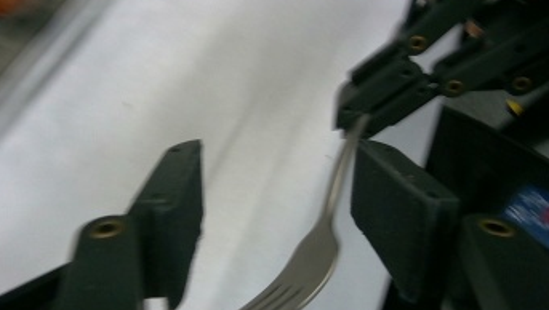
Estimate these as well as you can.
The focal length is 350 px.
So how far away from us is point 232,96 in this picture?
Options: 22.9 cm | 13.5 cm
22.9 cm
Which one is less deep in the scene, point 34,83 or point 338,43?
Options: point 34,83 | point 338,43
point 34,83
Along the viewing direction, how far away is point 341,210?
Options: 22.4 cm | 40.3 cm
22.4 cm
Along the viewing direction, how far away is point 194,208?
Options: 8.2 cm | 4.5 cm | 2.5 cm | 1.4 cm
8.2 cm
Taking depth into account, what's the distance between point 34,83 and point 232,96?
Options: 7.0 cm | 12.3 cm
12.3 cm
